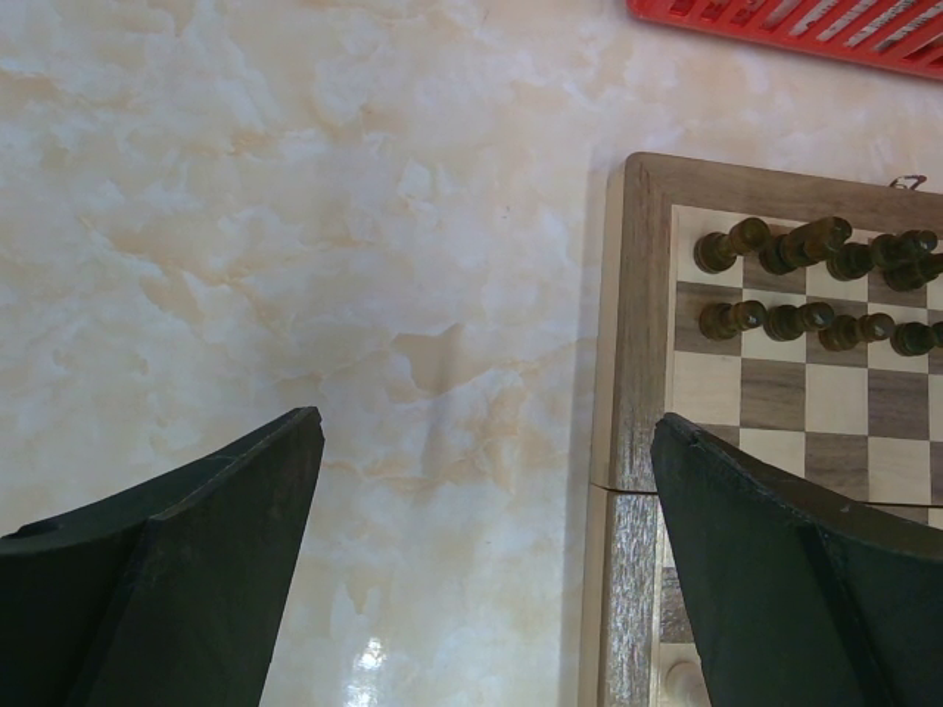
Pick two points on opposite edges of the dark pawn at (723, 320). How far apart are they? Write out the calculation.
True size ≈ 2.7 cm
Endpoints: (699, 323), (765, 317)
Size in the image = √((765 - 699)² + (323 - 317)²) = 66 px
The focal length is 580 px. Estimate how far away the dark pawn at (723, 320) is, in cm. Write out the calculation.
Distance from the camera = focal length · true size / size in the image = 580 · 2.7 / 66 = 23.7 cm
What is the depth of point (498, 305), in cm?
25.6
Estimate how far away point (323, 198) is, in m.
0.248
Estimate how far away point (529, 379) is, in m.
0.255
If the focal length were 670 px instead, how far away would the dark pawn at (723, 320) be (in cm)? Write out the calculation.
Distance from the camera = focal length · true size / size in the image = 670 · 2.7 / 66 = 27.4 cm
